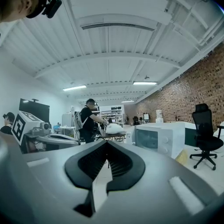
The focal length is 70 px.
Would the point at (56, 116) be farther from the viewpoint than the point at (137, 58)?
yes

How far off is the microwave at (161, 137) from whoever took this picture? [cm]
about 40 cm

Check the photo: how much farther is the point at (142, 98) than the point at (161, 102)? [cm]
about 139 cm

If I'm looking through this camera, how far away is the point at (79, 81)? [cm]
about 282 cm

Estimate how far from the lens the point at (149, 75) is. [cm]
about 267 cm

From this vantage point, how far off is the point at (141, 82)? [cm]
about 257 cm

